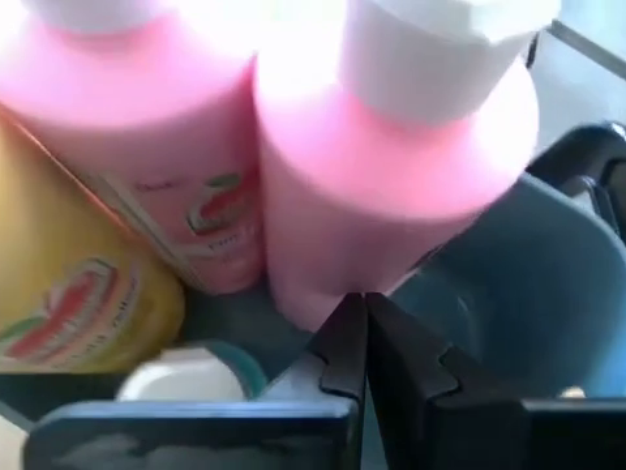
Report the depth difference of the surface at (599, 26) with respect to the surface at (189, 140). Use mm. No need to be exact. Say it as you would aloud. one thousand three hundred sixty-two millimetres
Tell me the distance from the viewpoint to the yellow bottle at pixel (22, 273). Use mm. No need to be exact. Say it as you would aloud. seventy-two millimetres
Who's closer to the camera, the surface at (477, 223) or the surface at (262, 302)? the surface at (477, 223)
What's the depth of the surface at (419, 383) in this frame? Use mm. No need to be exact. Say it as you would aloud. sixty-one millimetres
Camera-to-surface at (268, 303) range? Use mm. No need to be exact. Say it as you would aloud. one hundred ninety-one millimetres
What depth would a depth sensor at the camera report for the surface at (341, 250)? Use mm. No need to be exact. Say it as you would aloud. seventy-nine millimetres
